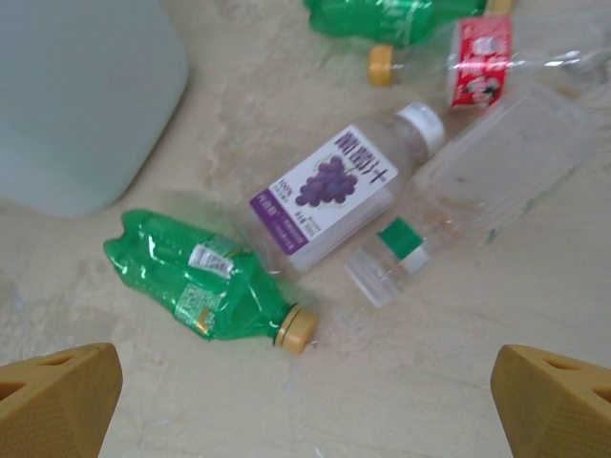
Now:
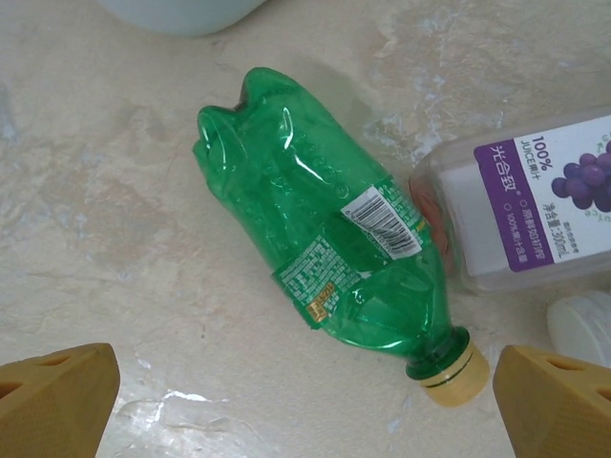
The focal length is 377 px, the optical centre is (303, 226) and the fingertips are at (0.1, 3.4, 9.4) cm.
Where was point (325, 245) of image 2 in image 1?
[194, 287]
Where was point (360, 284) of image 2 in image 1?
[223, 301]
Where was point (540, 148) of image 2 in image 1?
[284, 185]
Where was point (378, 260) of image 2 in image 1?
[224, 283]
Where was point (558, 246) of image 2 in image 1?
[309, 231]
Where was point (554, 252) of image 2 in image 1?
[307, 235]
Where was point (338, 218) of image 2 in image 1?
[191, 269]
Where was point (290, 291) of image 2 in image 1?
[183, 321]
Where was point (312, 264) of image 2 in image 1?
[189, 301]
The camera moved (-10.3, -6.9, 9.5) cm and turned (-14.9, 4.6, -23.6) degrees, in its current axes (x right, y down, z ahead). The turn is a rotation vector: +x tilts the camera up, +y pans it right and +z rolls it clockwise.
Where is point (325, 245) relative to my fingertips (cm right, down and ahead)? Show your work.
Same point in image 1: (194, 287)
Lens distortion: small
Without the rotation = (194, 287) rotated by (14.9, -4.6, 23.6) degrees = (164, 134)
Disparity in x = 164 - 325 = -161 px
Pixels from centre = 164 - 303 = -139 px
Depth = (focal length * move right - pixels from centre * move ahead) / disparity = (377 * (-10.3) - (-139) * 9.5) / (-161) = (-3883.1 - (-1320.5)) / (-161) = -2562.6 / (-161) = 15.9 cm
Right of the camera = (x - centre x) * depth / focal length = (325 - 303) * 15.9 / 377 = 0.9 cm
Down from the camera = (y - centre y) * depth / focal length = (245 - 226) * 15.9 / 377 = 0.8 cm
Offset = (right, down, depth) - fingertips = (0.9, 0.8, 15.9) - (0.1, 3.4, 9.4) = (0.8, -2.6, 6.5) cm
Would closing now pinch that exact spot? no
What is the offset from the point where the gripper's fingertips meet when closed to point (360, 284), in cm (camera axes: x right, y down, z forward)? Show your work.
Same point in image 1: (223, 301)
Lens distortion: small
Without the rotation = (223, 301) rotated by (14.9, -4.6, 23.6) degrees = (188, 160)
Disparity in x = 188 - 360 = -172 px
Pixels from centre = 188 - 303 = -115 px
Depth = (focal length * move right - pixels from centre * move ahead) / disparity = (377 * (-10.3) - (-115) * 9.5) / (-172) = (-3883.1 - (-1092.5)) / (-172) = -2790.6 / (-172) = 16.2 cm
Right of the camera = (x - centre x) * depth / focal length = (360 - 303) * 16.2 / 377 = 2.4 cm
Down from the camera = (y - centre y) * depth / focal length = (284 - 226) * 16.2 / 377 = 2.5 cm
Offset = (right, down, depth) - fingertips = (2.4, 2.5, 16.2) - (0.1, 3.4, 9.4) = (2.3, -0.9, 6.8) cm
Would closing now pinch that exact spot? no
